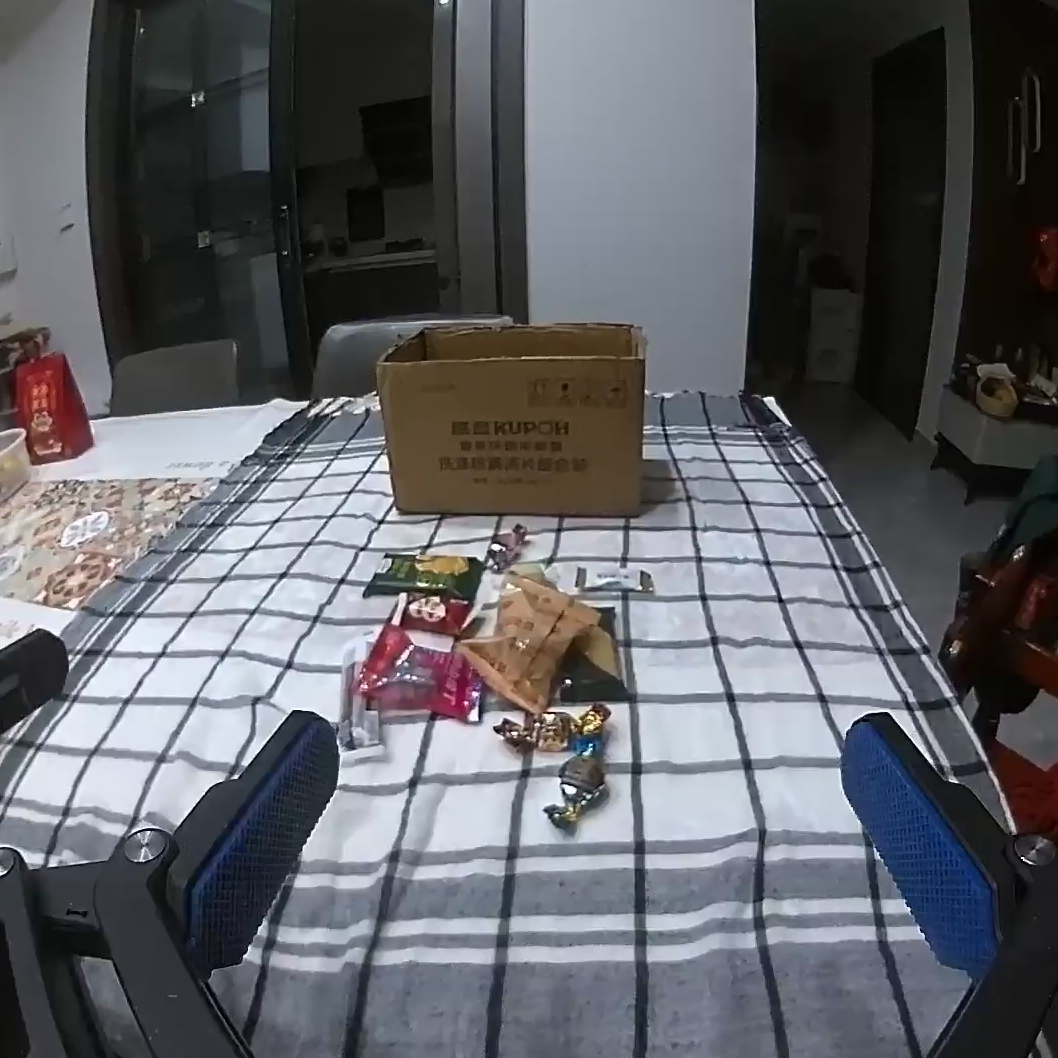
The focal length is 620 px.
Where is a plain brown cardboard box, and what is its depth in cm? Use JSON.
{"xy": [500, 418], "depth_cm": 51.9}
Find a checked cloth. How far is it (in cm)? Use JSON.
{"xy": [706, 964], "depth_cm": 21.7}
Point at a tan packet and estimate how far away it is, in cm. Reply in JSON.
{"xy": [539, 621], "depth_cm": 37.6}
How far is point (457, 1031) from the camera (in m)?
0.188
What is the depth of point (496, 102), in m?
1.339
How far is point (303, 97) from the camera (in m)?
2.881
